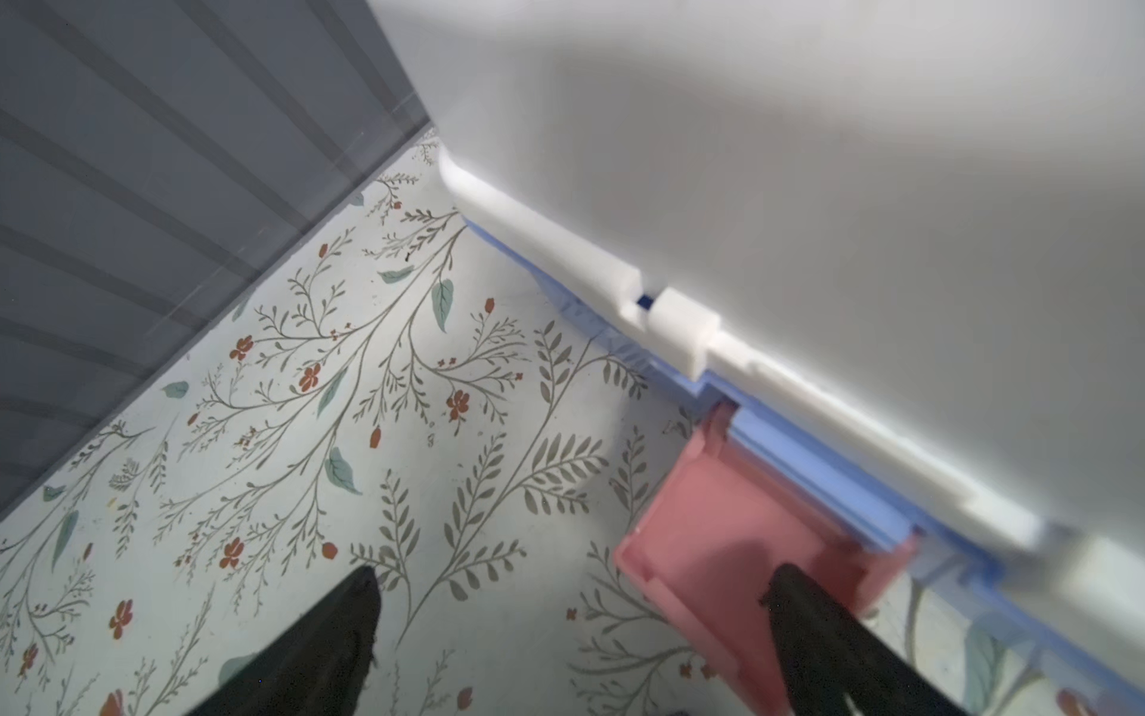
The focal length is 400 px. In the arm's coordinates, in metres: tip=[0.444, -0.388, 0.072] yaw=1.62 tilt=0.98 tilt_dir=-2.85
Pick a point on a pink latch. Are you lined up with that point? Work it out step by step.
Pink latch: at (737, 533)
Going straight down, the gripper lands at: (622, 586)
Gap right in the picture ≈ 0.039 m
Gap up in the picture ≈ 0.011 m
Picture right, in the arm's axes = (cos(yaw), sin(yaw)) = (cos(1.62), sin(1.62)) = (-0.049, 0.999)
Picture up, in the arm's axes = (-sin(yaw), cos(yaw)) = (-0.999, -0.049)
Move = gap right × picture right + gap up × picture up = 0.039 × (-0.049, 0.999) + 0.011 × (-0.999, -0.049) = (-0.013, 0.038) m
Goal = tip + move = (0.444, -0.388) + (-0.013, 0.038) = (0.431, -0.350) m
Distance to move = √((-0.013)² + 0.038²) = 0.040 m
Lined up (within 0.02 m)? 0.040 ≥ 0.02, so no
